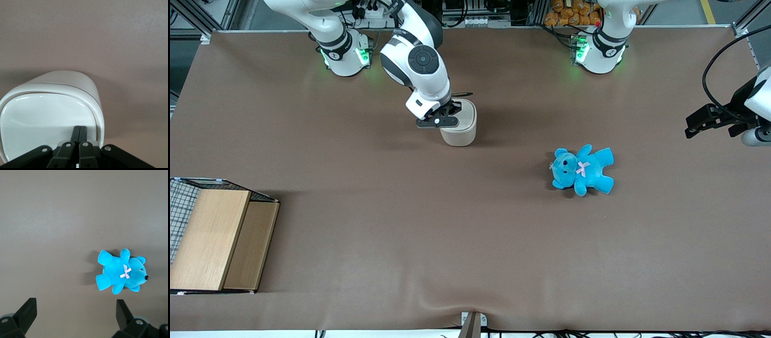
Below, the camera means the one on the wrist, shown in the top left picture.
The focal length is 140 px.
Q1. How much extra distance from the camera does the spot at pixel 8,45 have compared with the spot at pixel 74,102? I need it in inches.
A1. 4.5 inches

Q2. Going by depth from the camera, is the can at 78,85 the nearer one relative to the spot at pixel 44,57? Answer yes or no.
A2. Yes

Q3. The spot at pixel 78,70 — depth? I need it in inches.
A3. 10.3 inches

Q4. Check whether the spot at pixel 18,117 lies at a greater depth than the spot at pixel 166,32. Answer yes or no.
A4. No

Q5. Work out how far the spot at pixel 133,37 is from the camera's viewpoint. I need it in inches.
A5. 9.4 inches

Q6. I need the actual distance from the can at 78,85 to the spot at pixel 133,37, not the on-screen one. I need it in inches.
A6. 5.9 inches

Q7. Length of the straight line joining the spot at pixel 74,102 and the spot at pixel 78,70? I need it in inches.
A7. 5.0 inches

